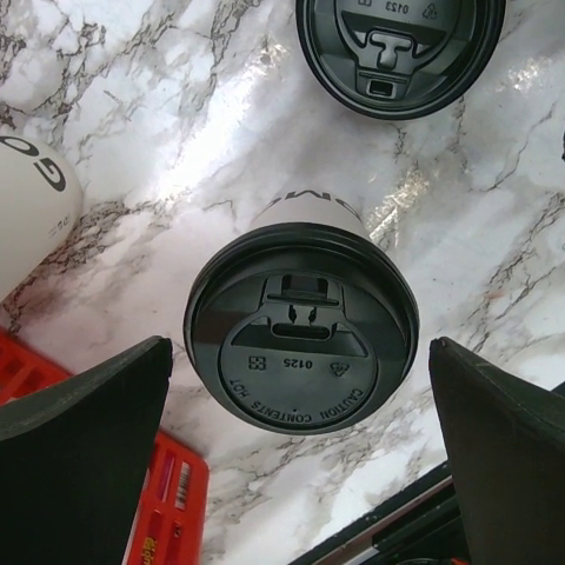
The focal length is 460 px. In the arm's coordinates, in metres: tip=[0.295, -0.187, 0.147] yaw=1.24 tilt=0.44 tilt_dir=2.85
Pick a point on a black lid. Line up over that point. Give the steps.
Black lid: pixel (392, 59)
Spot straight below the gripper: (301, 324)
Error right in the image ≈ 0.041 m
Error up in the image ≈ 0.087 m
Image right, in the arm's axes = (cos(yaw), sin(yaw)) = (cos(1.24), sin(1.24)) = (0.325, 0.946)
Image up, in the arm's axes = (-sin(yaw), cos(yaw)) = (-0.946, 0.325)
Move = error right · image right + error up · image up = 0.041 · (0.325, 0.946) + 0.087 · (-0.946, 0.325) = (-0.069, 0.067) m
Target = tip + move = (0.295, -0.187) + (-0.069, 0.067) = (0.226, -0.120) m
Length of the move = √((-0.069)² + 0.067²) = 0.096 m
Already lined up (within 0.02 m)? 0.096 ≥ 0.02, so no
